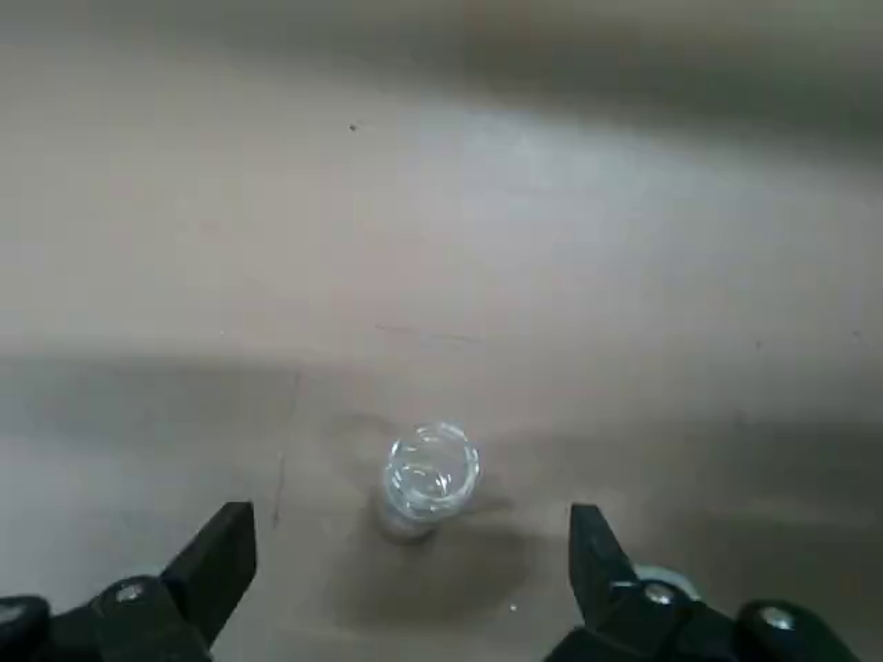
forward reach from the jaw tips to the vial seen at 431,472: 0.04 m
